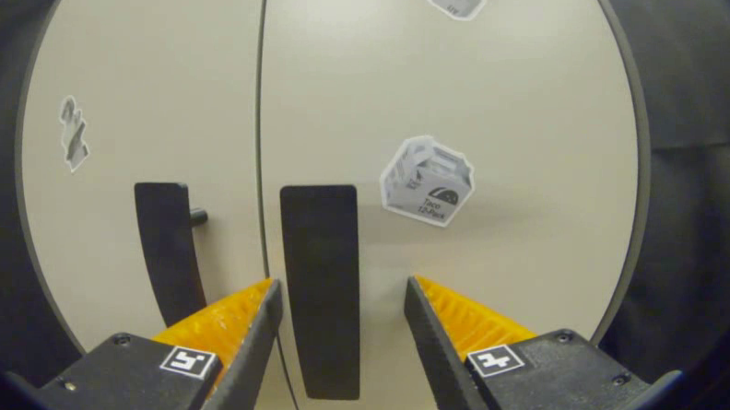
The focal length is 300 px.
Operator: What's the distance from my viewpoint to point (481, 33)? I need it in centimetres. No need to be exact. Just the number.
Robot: 13
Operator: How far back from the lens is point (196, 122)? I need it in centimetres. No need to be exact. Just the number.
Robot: 14
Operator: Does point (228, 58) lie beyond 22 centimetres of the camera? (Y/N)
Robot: N
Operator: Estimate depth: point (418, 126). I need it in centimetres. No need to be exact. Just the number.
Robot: 14
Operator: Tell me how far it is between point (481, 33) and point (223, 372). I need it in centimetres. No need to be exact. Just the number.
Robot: 21
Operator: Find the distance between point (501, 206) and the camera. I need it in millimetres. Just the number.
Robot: 153
